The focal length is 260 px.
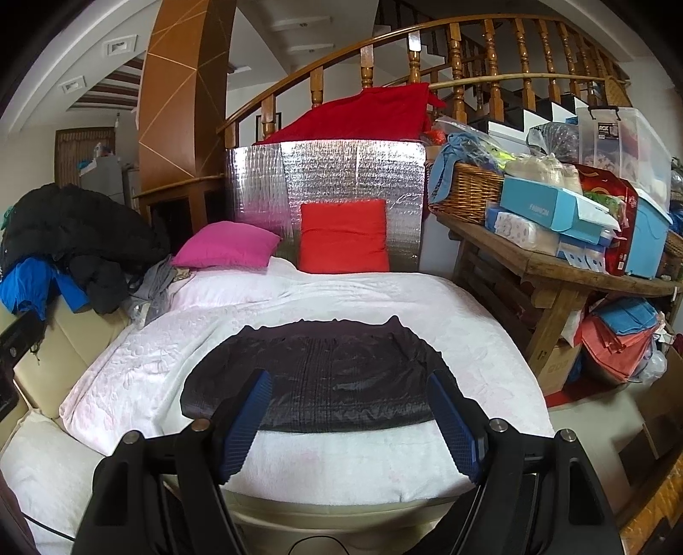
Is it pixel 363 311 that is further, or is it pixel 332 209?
pixel 332 209

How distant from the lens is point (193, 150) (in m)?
0.900

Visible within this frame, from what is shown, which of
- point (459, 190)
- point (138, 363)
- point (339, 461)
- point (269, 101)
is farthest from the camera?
point (269, 101)

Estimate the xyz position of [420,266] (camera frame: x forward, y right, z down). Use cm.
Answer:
(136.7, 40.1, -18.5)

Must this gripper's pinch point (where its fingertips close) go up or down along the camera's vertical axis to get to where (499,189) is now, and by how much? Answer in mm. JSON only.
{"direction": "up", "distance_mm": 418}

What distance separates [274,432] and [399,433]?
0.726 feet

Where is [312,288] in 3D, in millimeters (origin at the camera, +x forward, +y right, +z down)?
(928, -120, -42)

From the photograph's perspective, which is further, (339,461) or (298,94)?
(298,94)

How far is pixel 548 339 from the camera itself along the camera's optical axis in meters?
0.654

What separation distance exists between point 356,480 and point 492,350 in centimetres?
47.5

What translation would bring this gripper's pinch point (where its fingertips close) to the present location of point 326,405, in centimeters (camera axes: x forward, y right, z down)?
(27.4, -3.3, 13.4)

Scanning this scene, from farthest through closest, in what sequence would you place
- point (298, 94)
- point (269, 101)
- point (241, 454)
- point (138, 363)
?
point (298, 94), point (269, 101), point (138, 363), point (241, 454)

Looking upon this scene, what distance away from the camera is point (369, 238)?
1154 mm

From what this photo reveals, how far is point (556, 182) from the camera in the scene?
20.17 inches

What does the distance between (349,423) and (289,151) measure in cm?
119.3

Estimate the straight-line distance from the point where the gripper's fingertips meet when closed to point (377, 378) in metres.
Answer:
0.351

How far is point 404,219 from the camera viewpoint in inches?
49.03

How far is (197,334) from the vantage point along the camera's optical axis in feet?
2.195

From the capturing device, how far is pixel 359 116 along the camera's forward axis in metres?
1.027

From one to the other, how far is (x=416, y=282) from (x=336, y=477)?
784 mm

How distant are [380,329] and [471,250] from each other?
0.898 meters

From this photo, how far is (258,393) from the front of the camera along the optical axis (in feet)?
0.330

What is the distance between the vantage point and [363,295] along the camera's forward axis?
88.7 centimetres

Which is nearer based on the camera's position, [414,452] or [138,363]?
[414,452]

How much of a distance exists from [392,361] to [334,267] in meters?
0.664

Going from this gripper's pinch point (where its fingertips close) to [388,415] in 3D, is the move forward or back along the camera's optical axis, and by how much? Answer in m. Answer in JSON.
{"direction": "forward", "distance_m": 0.267}

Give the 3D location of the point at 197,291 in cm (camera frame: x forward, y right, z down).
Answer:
(88.2, -56.2, -3.5)
